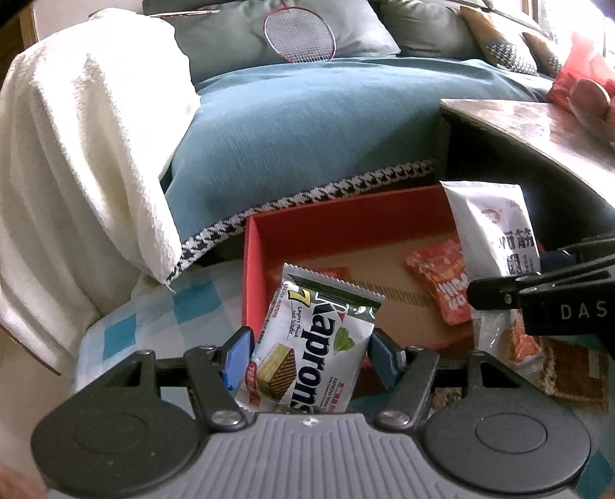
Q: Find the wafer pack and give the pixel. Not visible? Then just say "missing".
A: (x=313, y=346)
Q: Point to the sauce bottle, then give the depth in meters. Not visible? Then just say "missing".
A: missing
